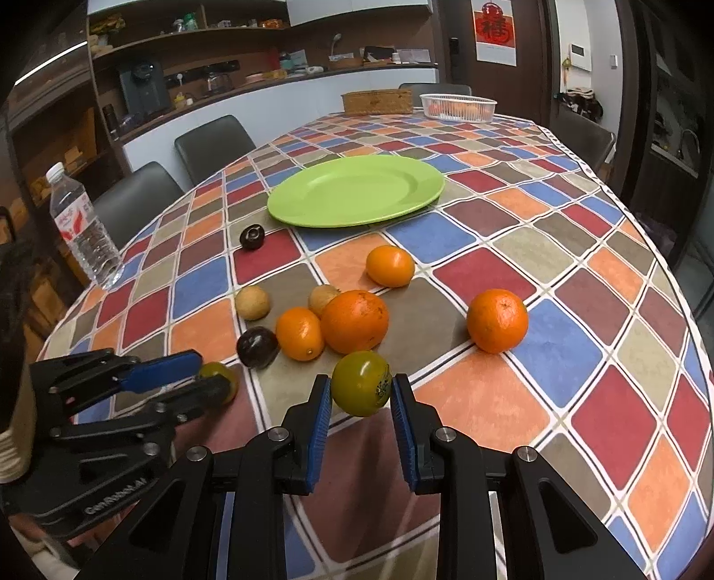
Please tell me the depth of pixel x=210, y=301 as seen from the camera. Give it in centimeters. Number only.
23.2

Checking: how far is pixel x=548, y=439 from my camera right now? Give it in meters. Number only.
0.110

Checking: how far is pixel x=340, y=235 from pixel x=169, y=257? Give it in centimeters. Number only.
24.3

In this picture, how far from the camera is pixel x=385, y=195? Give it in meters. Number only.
0.320

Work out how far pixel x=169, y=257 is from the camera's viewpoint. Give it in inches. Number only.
12.4

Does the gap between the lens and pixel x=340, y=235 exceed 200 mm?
Yes.

